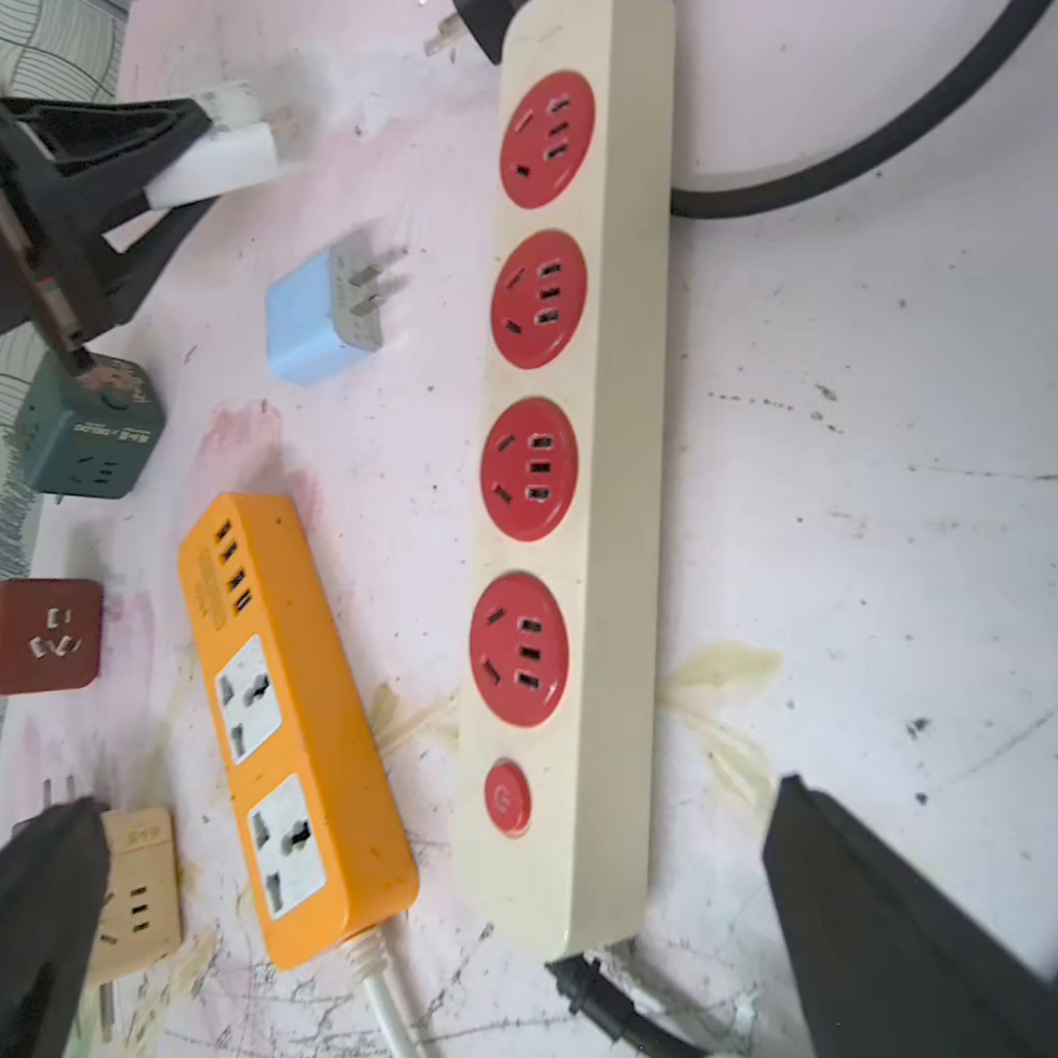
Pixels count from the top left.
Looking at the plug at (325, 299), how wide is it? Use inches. 2.1 in
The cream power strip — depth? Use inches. 7.3 in
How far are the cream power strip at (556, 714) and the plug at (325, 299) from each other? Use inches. 6.8 in
